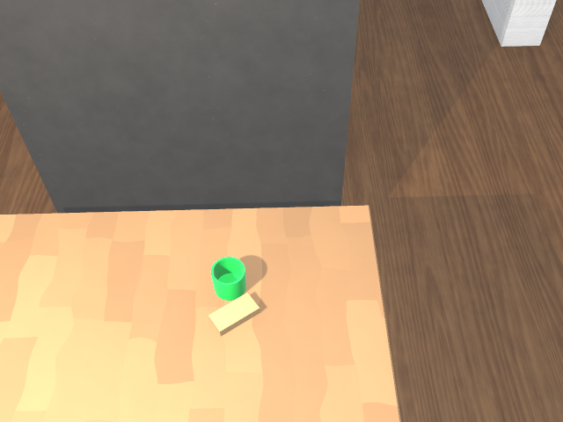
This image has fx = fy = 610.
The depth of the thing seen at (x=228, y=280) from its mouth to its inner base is 3.1 centimetres.
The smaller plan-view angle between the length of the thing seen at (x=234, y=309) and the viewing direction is 57 deg.
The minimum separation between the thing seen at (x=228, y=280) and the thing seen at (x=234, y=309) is 0.6 centimetres.
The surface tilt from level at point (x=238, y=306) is 0 deg.
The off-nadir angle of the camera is 40 deg.
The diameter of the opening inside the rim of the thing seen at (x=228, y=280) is 3.6 centimetres.
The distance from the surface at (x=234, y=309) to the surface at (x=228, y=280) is 4.9 centimetres.
